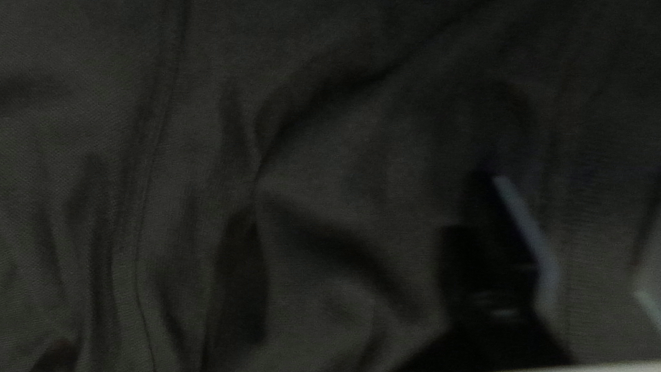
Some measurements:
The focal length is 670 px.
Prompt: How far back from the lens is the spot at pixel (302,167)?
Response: 17.6 centimeters

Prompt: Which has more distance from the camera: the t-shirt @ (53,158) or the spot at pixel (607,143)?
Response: the t-shirt @ (53,158)

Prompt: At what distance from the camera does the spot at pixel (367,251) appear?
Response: 18.0 centimeters

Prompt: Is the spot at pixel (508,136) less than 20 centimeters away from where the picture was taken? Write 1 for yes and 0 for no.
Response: 1

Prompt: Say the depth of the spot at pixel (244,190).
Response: 19.4 centimeters

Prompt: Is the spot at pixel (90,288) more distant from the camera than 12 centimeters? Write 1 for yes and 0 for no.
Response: 1

